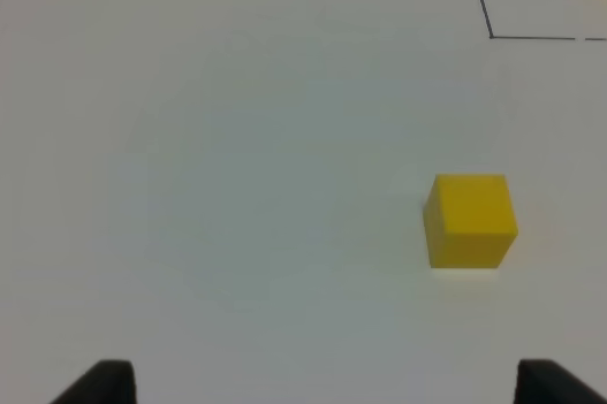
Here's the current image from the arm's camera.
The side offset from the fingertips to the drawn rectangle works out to 13.0 cm right.
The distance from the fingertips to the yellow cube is 25.8 cm.
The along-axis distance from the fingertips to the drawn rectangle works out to 41.9 cm.
